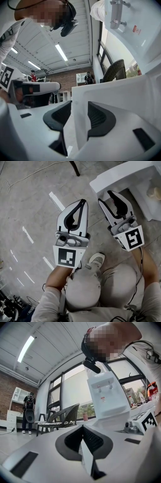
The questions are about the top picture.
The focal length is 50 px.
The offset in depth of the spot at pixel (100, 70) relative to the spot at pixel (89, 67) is -1.38 meters.
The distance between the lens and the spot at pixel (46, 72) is 3.81 meters.
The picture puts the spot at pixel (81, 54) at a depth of 2.85 meters.
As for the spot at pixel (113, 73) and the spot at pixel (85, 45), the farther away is the spot at pixel (85, 45).
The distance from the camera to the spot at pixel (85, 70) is 3.56 meters.
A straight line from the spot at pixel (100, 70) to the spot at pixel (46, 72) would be 4.44 meters long.
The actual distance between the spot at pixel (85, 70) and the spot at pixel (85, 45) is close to 1.79 meters.
